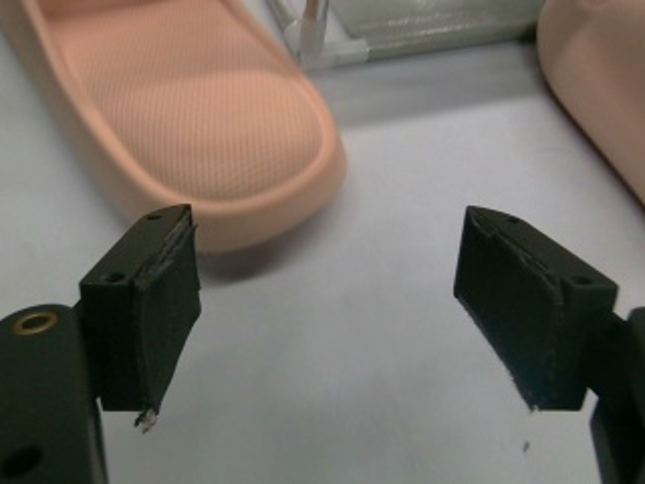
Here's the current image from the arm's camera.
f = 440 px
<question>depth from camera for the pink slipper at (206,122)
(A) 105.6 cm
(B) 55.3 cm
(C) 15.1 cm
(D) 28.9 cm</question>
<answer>C</answer>
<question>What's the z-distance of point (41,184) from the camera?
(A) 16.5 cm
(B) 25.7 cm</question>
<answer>A</answer>
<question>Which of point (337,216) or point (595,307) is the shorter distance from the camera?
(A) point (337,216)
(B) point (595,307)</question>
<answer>B</answer>
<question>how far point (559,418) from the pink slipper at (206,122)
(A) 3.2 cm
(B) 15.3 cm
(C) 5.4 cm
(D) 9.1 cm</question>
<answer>B</answer>
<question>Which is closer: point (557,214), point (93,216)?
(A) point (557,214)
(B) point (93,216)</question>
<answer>B</answer>
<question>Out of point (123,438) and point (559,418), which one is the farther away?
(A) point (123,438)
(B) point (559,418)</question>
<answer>B</answer>
